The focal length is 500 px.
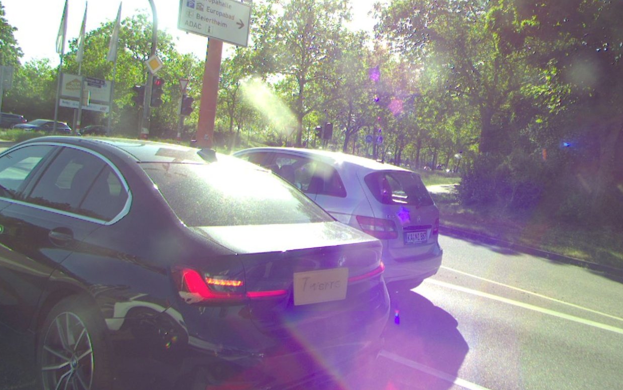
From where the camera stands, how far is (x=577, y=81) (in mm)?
10927

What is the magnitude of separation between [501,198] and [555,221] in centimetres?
213

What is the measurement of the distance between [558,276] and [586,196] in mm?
5910

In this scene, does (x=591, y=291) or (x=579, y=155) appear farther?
(x=579, y=155)

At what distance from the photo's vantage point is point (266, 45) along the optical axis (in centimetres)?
3467

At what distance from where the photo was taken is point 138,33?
40859 millimetres

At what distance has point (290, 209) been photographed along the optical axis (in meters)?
3.30

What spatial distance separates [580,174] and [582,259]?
19.5 feet

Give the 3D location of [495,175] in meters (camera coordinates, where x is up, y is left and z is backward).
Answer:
(0.65, -6.40, -16.54)

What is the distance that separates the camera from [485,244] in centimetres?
1195

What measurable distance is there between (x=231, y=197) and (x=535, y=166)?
13.8 metres

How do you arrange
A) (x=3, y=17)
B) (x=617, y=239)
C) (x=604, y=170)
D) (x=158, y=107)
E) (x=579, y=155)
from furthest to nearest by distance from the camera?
(x=3, y=17) → (x=579, y=155) → (x=158, y=107) → (x=604, y=170) → (x=617, y=239)

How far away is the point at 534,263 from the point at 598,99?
5.81 metres

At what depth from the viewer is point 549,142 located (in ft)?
54.4

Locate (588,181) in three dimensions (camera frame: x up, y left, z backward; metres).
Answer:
(0.36, -8.20, -13.72)

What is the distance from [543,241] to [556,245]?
0.40m

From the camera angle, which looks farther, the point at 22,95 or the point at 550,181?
the point at 22,95

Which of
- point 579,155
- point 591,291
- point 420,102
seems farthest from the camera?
point 420,102

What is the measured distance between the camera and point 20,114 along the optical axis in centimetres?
6437

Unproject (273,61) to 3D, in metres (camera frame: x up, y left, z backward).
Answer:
(8.72, 2.45, -33.75)

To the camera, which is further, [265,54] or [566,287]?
[265,54]

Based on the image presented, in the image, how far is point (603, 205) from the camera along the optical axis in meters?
12.9

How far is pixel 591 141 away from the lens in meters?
15.3
